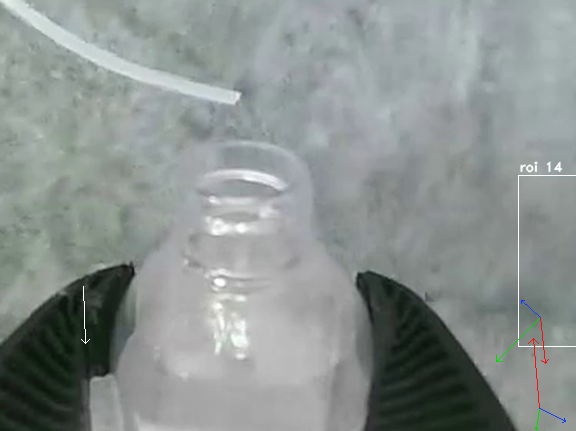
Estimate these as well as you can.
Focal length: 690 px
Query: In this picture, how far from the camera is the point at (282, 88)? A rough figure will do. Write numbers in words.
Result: sixteen centimetres
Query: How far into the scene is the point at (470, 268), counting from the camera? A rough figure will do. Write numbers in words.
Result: seventeen centimetres
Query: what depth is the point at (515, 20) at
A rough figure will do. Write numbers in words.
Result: fourteen centimetres
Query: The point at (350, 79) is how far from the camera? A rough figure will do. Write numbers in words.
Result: fifteen centimetres
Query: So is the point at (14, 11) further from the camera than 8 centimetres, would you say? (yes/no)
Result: yes
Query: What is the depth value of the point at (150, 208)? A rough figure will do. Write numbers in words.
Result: eighteen centimetres
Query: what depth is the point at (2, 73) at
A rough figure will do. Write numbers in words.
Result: sixteen centimetres
